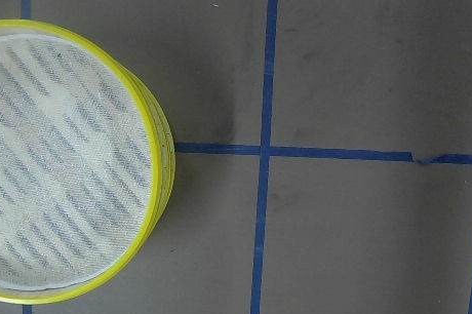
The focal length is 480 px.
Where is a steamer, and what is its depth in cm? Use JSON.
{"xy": [159, 142], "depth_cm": 37.0}
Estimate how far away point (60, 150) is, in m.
0.402
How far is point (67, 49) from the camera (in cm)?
38.6
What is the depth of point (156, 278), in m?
0.508
